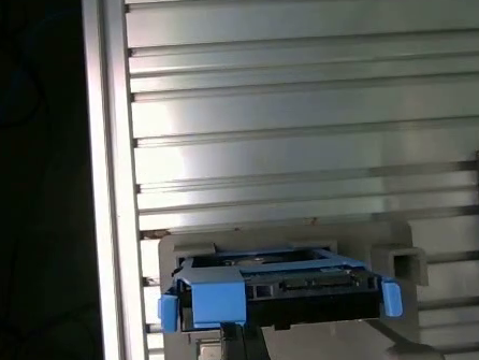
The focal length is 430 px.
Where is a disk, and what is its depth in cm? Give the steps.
Pixel: (282, 293)
Edges: (163, 293), (397, 284)
Apparent size = √((397 - 163)² + (293 - 284)²) = 234 px
Real size ≈ 11.3 cm
Distance from the camera = focal length × real size / apparent size = 430 × 11.3 / 234 = 20.8 cm
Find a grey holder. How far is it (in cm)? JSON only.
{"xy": [401, 265], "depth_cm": 34.5}
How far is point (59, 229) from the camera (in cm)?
117.9
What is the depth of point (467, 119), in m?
0.376
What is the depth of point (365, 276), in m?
0.214
